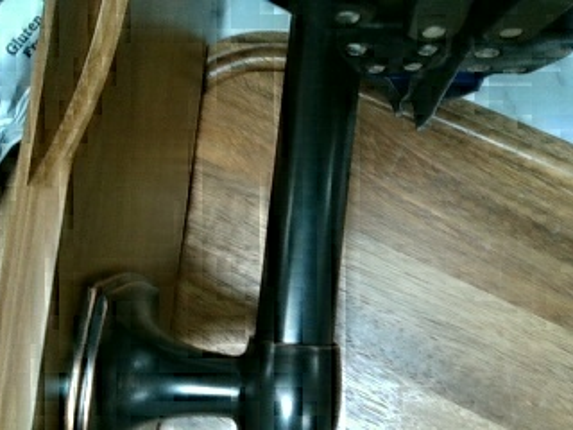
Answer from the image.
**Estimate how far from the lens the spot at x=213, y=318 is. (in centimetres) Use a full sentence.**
In camera coordinates, the spot at x=213, y=318 has a depth of 21.6 cm.

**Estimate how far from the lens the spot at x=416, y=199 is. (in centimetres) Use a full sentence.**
In camera coordinates, the spot at x=416, y=199 has a depth of 21.2 cm.

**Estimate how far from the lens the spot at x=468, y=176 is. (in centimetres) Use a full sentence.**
In camera coordinates, the spot at x=468, y=176 has a depth of 21.1 cm.

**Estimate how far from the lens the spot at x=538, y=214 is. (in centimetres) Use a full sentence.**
In camera coordinates, the spot at x=538, y=214 has a depth of 20.7 cm.

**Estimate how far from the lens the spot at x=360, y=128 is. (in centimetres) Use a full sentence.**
In camera coordinates, the spot at x=360, y=128 has a depth of 21.7 cm.

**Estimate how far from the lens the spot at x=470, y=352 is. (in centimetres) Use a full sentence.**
In camera coordinates, the spot at x=470, y=352 has a depth of 20.5 cm.

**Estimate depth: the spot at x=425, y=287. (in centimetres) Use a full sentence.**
From where the picture was taken, the spot at x=425, y=287 is about 20.9 cm away.

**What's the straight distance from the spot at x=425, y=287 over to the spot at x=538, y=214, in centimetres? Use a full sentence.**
The 3D distance between the spot at x=425, y=287 and the spot at x=538, y=214 comes to 5.1 cm.

